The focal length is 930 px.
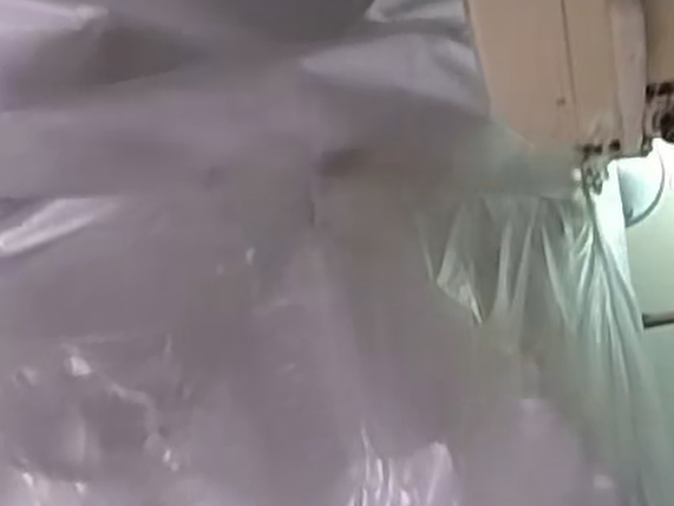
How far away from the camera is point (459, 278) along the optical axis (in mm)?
398

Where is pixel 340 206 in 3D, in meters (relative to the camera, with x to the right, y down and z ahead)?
(0.005, -0.019, 0.406)

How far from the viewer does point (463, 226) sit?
1.393ft

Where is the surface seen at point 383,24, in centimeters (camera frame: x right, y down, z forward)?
(2.5, -10.8, 46.0)

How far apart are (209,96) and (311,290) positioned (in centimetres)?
11.6

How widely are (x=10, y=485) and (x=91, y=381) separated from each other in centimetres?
4.5

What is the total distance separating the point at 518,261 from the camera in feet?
1.40

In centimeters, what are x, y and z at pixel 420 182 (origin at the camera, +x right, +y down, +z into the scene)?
(4.1, -3.3, 44.1)

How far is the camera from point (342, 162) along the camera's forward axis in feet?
1.40

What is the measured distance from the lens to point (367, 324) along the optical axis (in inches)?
14.84

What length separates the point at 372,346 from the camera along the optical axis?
37.4 centimetres

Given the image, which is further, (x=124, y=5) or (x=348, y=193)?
(x=124, y=5)

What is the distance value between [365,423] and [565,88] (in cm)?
14.7

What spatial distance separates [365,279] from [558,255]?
11.4cm

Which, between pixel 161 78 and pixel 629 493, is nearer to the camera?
pixel 629 493

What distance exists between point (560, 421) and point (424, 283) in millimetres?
87

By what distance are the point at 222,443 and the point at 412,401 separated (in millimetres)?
72

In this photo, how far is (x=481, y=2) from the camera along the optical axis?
0.29 m

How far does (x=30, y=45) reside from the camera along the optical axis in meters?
0.51

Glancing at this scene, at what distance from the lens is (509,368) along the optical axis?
0.39m
